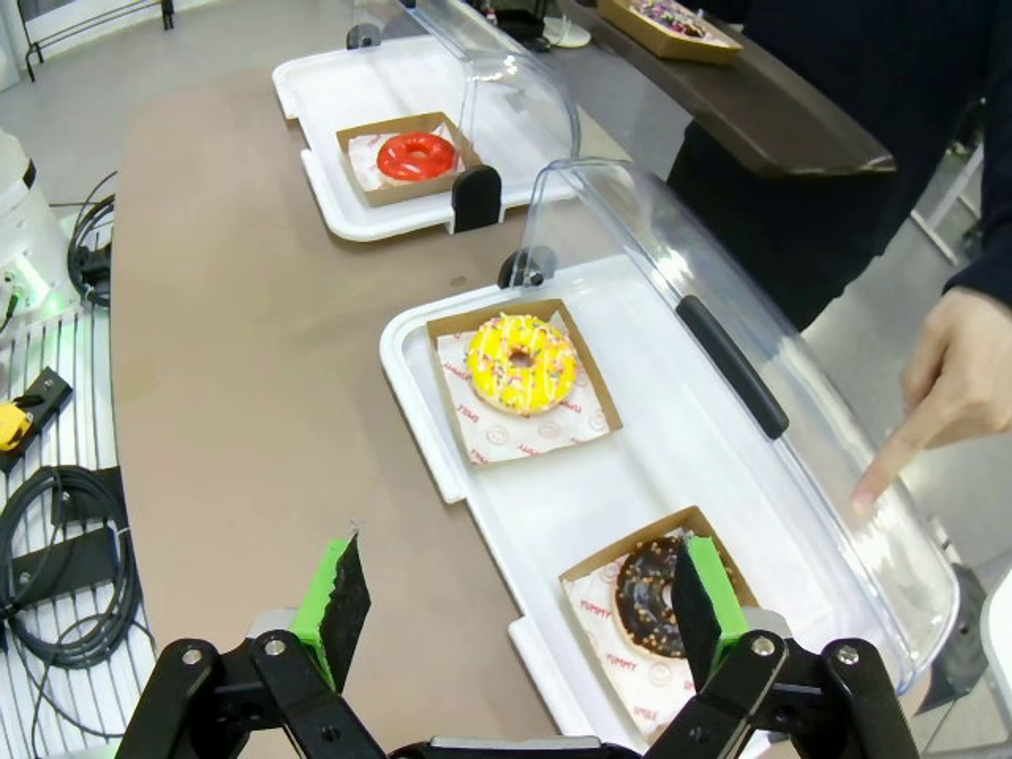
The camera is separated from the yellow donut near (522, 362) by 18.9 inches.
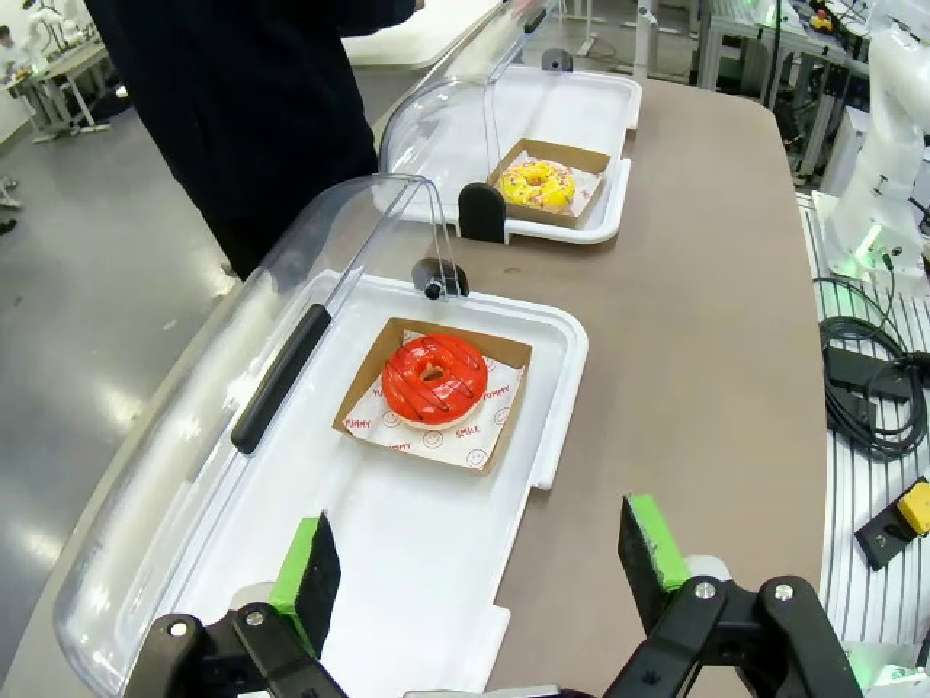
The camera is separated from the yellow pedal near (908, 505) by 17.9 inches.
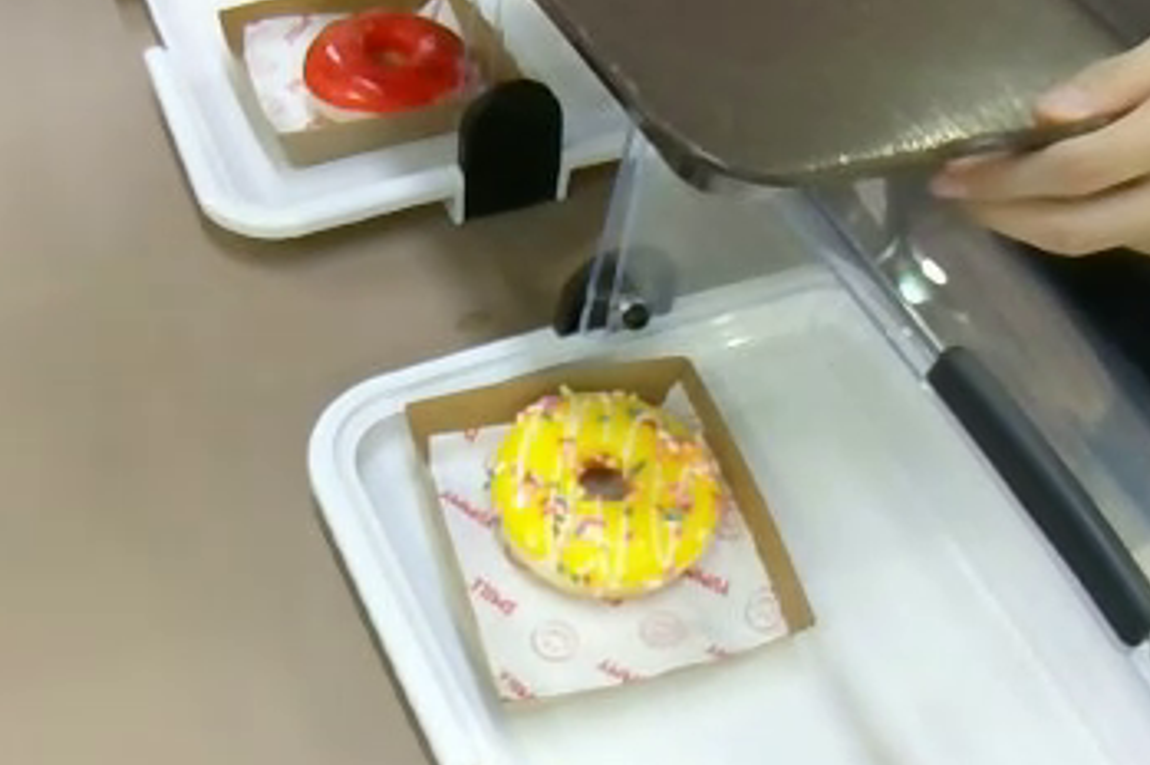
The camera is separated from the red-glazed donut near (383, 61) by 24.2 inches.
